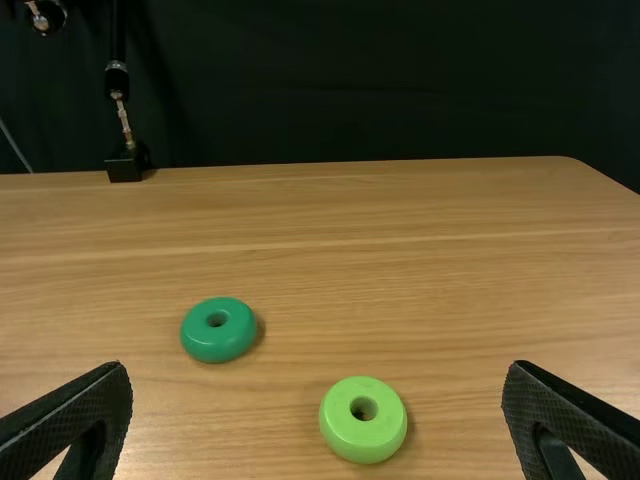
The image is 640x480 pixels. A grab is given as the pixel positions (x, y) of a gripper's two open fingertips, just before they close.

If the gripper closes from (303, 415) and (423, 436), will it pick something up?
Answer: Yes

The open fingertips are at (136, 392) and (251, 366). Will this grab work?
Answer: No

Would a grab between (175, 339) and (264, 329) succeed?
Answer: Yes

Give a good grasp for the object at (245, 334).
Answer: [[167, 349], [269, 323]]

